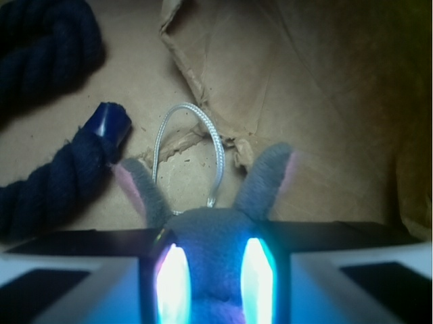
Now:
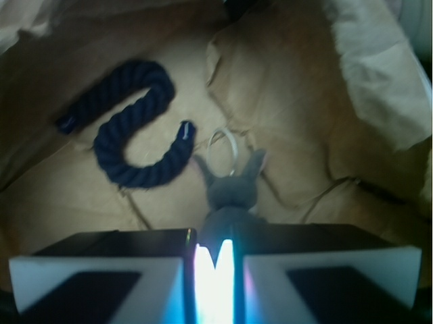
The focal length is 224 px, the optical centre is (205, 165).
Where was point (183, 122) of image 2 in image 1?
[103, 104]
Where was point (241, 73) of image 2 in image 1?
[230, 39]
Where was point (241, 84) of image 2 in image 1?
[231, 56]
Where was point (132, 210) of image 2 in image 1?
out of view
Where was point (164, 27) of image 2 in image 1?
out of view
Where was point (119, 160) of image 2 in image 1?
out of view
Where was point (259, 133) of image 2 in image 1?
[261, 149]
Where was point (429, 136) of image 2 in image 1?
out of view
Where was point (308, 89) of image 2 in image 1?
[347, 79]
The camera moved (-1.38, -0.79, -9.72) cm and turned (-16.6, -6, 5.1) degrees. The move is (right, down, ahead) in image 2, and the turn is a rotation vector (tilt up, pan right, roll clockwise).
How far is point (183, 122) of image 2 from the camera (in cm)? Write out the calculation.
Same point in image 1: (103, 104)
Lens distortion: small
Without the rotation = (103, 104) rotated by (16.6, 6, -5.1) degrees = (111, 41)
Shift in y = 41 - 122 = -81 px
Pixels from centre = 41 - 165 = -124 px
Depth = (focal length × move down - pixels from centre × move ahead) / shift = (224 × (-0.79) - (-124) × (-9.72)) / (-81) = (-176.96 - 1205.28) / (-81) = -1382.24 / (-81) = 17.1 cm
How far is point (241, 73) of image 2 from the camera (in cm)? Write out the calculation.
Same point in image 1: (230, 39)
Lens distortion: small
Without the rotation = (230, 39) rotated by (16.6, 6, -5.1) degrees = (246, -74)
Shift in y = -74 - 73 = -147 px
Pixels from centre = -74 - 165 = -239 px
Depth = (focal length × move down - pixels from centre × move ahead) / shift = (224 × (-0.79) - (-239) × (-9.72)) / (-147) = (-176.96 - 2323.08) / (-147) = -2500.04 / (-147) = 17.0 cm
